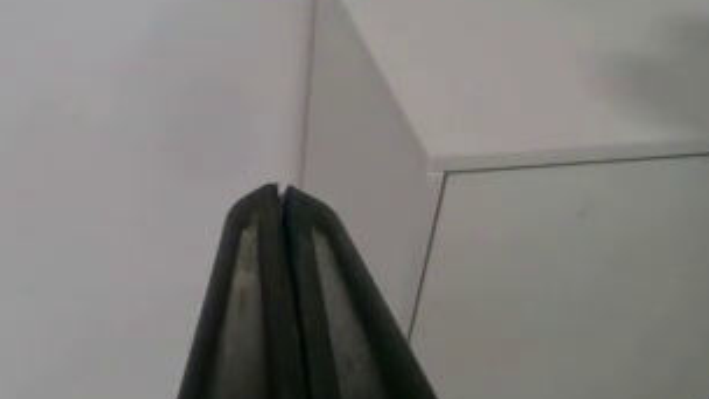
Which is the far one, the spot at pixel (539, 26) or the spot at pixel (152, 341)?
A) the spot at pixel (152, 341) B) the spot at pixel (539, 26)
A
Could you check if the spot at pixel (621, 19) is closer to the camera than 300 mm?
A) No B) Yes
A
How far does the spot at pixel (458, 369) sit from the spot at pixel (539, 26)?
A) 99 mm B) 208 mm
B
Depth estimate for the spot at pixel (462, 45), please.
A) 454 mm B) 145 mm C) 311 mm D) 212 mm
A
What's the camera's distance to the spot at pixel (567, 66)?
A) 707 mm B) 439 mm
B
